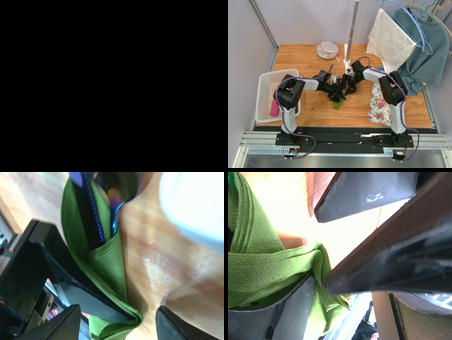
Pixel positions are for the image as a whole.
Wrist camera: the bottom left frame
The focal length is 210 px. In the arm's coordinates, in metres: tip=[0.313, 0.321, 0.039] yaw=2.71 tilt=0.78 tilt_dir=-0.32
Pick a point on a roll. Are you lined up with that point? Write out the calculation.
Roll: at (108, 272)
Going straight down, the gripper lands at: (139, 287)
Gap right in the picture: about -0.020 m
Gap up in the picture: about 0.013 m
Picture right, in the arm's axes = (cos(yaw), sin(yaw)) = (cos(2.71), sin(2.71)) = (-0.908, 0.418)
Picture up, in the arm's axes = (-sin(yaw), cos(yaw)) = (-0.418, -0.908)
Move = gap right * picture right + gap up * picture up = -0.020 * (-0.908, 0.418) + 0.013 * (-0.418, -0.908) = (0.013, -0.020) m
Target = tip + move = (0.313, 0.321) + (0.013, -0.020) = (0.326, 0.301) m
Distance to move = sqrt(0.013^2 + (-0.020)^2) = 0.024 m
Lined up (within 0.02 m)? 0.024 >= 0.02, so no
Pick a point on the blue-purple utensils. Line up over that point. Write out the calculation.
Blue-purple utensils: at (89, 204)
Going straight down, the gripper lands at: (139, 287)
Gap right in the picture: about -0.032 m
Gap up in the picture: about 0.064 m
Picture right, in the arm's axes = (cos(yaw), sin(yaw)) = (cos(2.71), sin(2.71)) = (-0.908, 0.418)
Picture up, in the arm's axes = (-sin(yaw), cos(yaw)) = (-0.418, -0.908)
Move = gap right * picture right + gap up * picture up = -0.032 * (-0.908, 0.418) + 0.064 * (-0.418, -0.908) = (0.002, -0.071) m
Target = tip + move = (0.313, 0.321) + (0.002, -0.071) = (0.315, 0.250) m
Distance to move = sqrt(0.002^2 + (-0.071)^2) = 0.071 m
Lined up to begin with (within 0.02 m)? 0.071 >= 0.02, so no
